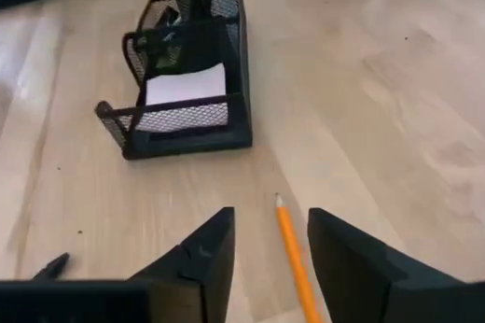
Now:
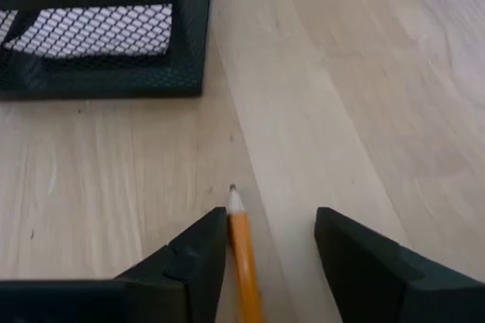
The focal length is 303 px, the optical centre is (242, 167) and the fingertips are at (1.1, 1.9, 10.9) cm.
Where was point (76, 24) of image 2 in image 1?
[169, 116]
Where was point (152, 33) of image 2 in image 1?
[215, 114]
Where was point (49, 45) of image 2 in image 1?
[157, 126]
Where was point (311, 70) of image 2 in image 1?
[316, 128]
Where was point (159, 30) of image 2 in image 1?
[219, 113]
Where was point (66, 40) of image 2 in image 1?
[166, 123]
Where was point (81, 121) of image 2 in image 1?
[182, 167]
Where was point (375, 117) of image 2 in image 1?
[358, 149]
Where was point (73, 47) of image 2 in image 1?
[171, 125]
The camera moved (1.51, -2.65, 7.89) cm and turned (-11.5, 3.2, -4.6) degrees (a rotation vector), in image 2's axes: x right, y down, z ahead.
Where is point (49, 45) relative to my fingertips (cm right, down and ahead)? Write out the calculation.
In image 1: (157, 126)
Lens distortion: small
With the camera's turn undone = (157, 126) rotated by (11.5, -3.2, 4.6) degrees = (140, 52)
Disparity in x = 140 - 49 = 91 px
Pixels from centre = 140 - 242 = -102 px
Depth = (focal length * move right - pixels from centre * move ahead) / disparity = (303 * 1.51 - (-102) * 7.89) / 91 = (457.53 - (-804.78)) / 91 = 1262.31 / 91 = 13.9 cm
Right of the camera = (x - centre x) * depth / focal length = (49 - 242) * 13.9 / 303 = -8.9 cm
Down from the camera = (y - centre y) * depth / focal length = (45 - 167) * 13.9 / 303 = -5.6 cm
Offset = (right, down, depth) - fingertips = (-8.9, -5.6, 13.9) - (1.1, 1.9, 10.9) = (-10.0, -7.5, 3.0) cm
If I closed now, would that point be between the fingertips? no
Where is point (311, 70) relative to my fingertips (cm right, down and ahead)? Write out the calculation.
In image 1: (316, 128)
Lens distortion: small
With the camera's turn undone = (316, 128) rotated by (11.5, -3.2, 4.6) degrees = (307, 70)
Disparity in x = 307 - 311 = -4 px, too small to triangulate
Estimated depth ~ 12.8 cm
Right of the camera = (x - centre x) * depth / focal length = (311 - 242) * 12.8 / 303 = 2.9 cm
Down from the camera = (y - centre y) * depth / focal length = (70 - 167) * 12.8 / 303 = -4.1 cm
Offset = (right, down, depth) - fingertips = (2.9, -4.1, 12.8) - (1.1, 1.9, 10.9) = (1.8, -6.0, 1.9) cm
If I closed now, would that point be between the fingertips? no
